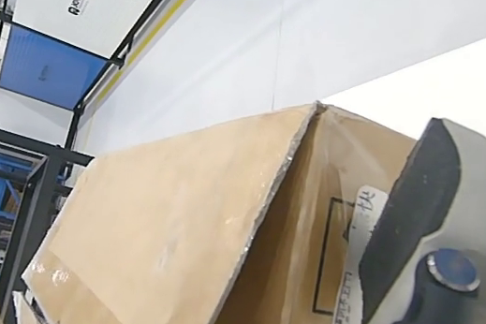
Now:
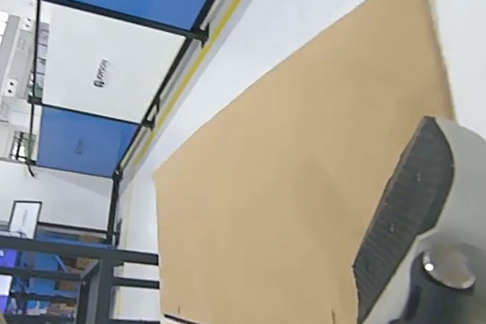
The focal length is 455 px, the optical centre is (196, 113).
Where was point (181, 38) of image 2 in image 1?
out of view
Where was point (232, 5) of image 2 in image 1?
out of view
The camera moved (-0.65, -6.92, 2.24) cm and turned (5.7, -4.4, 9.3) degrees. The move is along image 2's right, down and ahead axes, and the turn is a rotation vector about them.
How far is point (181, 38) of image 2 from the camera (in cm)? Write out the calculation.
Same point in image 1: out of view, so can't triangulate
Depth ≈ 306.5 cm
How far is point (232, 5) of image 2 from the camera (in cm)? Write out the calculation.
Same point in image 1: out of view, so can't triangulate
Depth ≈ 267.6 cm
